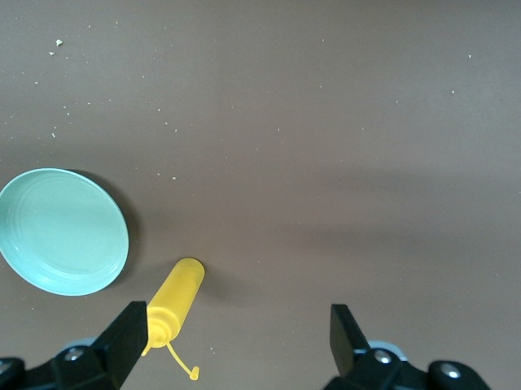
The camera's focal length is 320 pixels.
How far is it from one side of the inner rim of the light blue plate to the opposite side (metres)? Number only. 0.19
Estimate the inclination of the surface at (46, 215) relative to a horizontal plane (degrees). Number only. 3
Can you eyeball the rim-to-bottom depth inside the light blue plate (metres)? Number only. 0.02
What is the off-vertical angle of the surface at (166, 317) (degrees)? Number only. 16
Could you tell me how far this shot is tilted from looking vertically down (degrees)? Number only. 15
